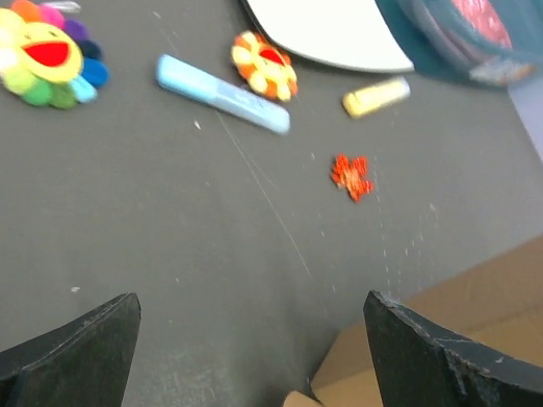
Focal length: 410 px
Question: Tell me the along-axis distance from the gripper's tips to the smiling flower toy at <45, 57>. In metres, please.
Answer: approximately 0.174 m

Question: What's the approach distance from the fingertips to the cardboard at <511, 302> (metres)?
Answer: approximately 0.023 m

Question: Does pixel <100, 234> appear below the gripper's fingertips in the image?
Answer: no

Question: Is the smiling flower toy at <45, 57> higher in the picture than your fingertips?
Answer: yes

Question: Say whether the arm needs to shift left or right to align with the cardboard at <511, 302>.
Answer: right

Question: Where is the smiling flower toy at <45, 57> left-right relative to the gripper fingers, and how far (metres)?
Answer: left: 0.131 m

